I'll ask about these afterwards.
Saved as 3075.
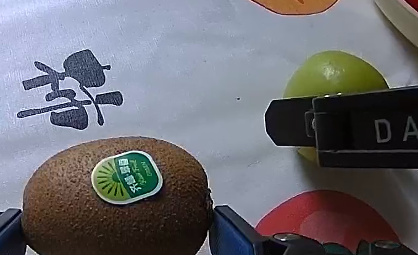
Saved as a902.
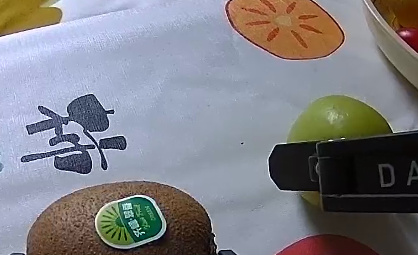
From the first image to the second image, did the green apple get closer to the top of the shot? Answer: no
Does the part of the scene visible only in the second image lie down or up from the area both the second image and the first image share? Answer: up
